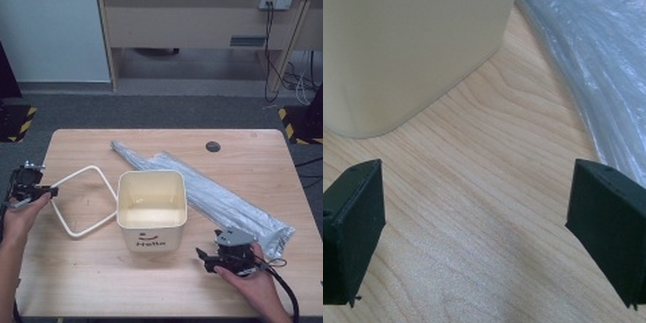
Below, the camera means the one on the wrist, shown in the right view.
Operator: What's the distance from my viewpoint to pixel (627, 183)? (in centimeters) A rough figure will do. Just the number.
Robot: 9
Operator: Which is more close to camera, pixel (516, 166) or the plastic bag at (643, 83)?
Robot: pixel (516, 166)
Operator: How far back from the lens is the bin at (366, 57)? (in centimeters) A rough figure will do. Just the number.
Robot: 11
Operator: From where this photo was taken, how far away is pixel (454, 147)? (in centimeters) A rough figure will do. Just the number.
Robot: 15
Operator: Next, the distance between the plastic bag at (643, 83) and the bin at (366, 57). (in centimeters) A rough figure will do. Just the number.
Robot: 16
Operator: Next: pixel (614, 129) or pixel (610, 293), which is closer to the camera?
Robot: pixel (610, 293)
Operator: Please report how much more distance separates the camera from pixel (537, 97) than from pixel (412, 228). (in centimeters) A rough figure will do. Just the number.
Robot: 6
Operator: If you stretched a string from pixel (454, 147) straight to pixel (537, 97), how long would it be? (in centimeters) A rough figure will do. Just the number.
Robot: 6
